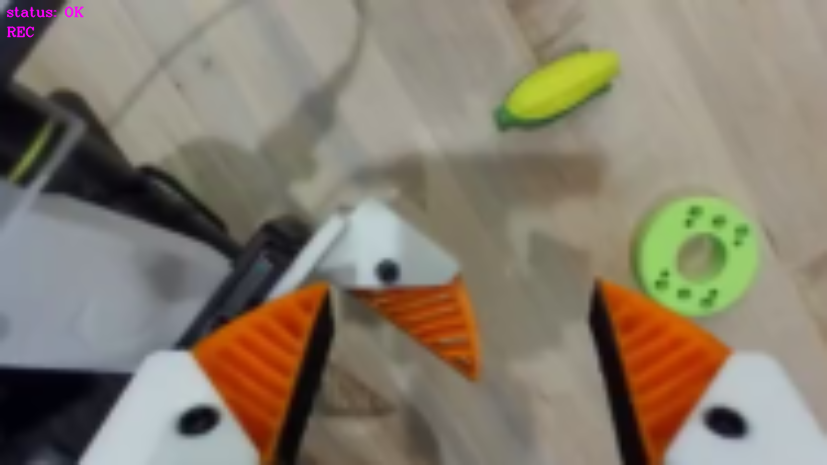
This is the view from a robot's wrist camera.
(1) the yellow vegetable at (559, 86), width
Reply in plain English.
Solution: 3.4 cm, roughly.
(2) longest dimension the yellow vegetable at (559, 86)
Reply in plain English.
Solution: Roughly 9.4 cm at its longest.
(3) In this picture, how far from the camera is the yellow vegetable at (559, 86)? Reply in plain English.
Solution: About 37.8 cm from the camera.
